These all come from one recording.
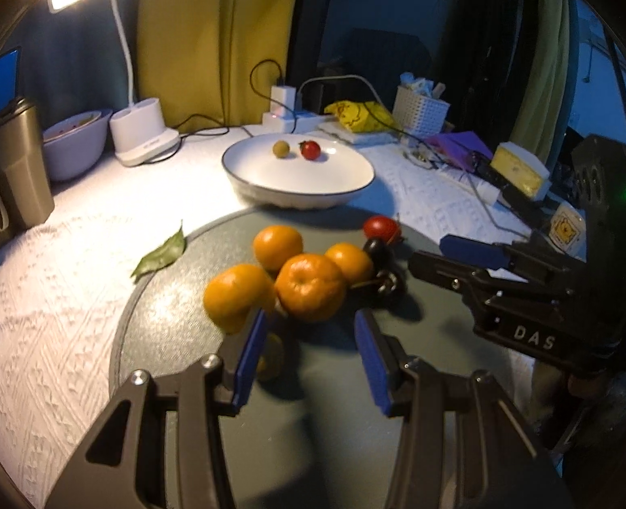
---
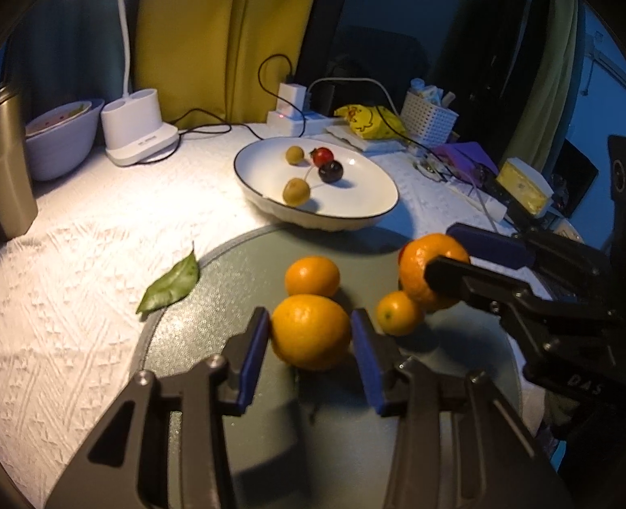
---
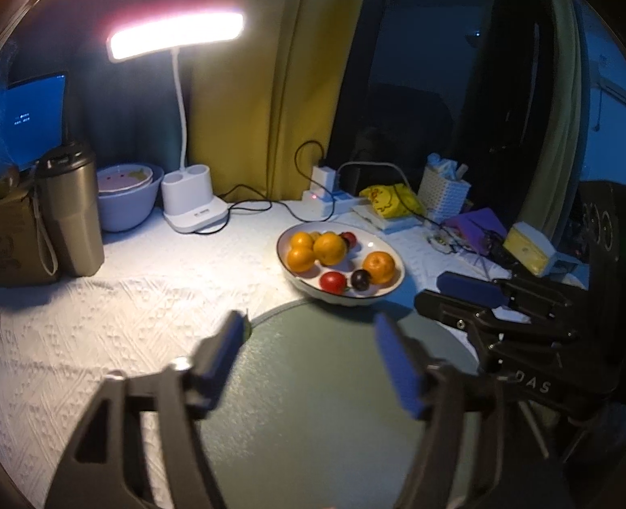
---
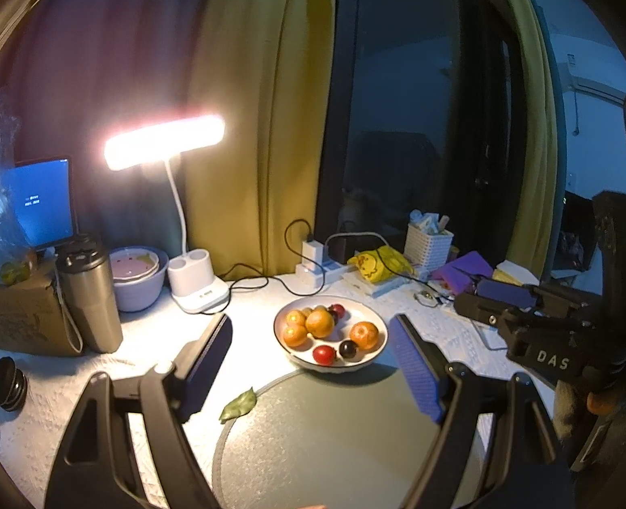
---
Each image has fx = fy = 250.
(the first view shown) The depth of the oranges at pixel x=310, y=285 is 0.141 meters.
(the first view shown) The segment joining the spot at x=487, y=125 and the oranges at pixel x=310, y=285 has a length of 1.093 meters.
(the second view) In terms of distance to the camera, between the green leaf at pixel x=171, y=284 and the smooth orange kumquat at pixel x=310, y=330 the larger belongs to the green leaf.
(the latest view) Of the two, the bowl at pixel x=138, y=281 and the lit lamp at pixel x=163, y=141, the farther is the bowl.
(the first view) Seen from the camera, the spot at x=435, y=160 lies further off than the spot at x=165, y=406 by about 0.342 meters.
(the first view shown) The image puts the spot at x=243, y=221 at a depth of 0.223 meters.
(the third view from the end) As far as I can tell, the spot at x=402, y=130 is 0.405 meters from the camera.
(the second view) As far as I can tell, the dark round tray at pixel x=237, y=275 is 0.173 meters from the camera.
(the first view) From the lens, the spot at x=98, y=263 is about 0.158 meters away.
